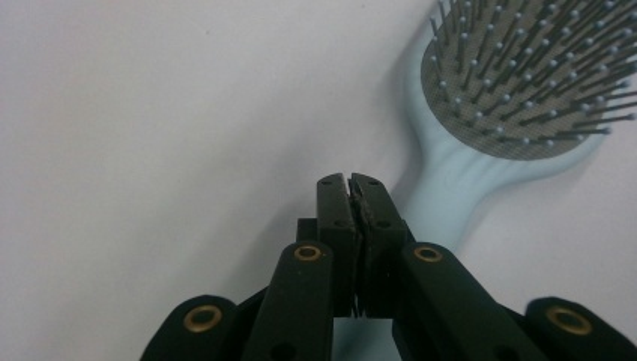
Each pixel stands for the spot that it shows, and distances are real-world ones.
> Based on this photo, what's the distance between the spot at pixel (280, 206) and the spot at pixel (484, 262)?
3.1 inches
> what depth is the spot at pixel (484, 262) at
4.7 inches
> Does the spot at pixel (123, 60) lie farther from the camera than the spot at pixel (280, 206)? (yes/no)
Yes
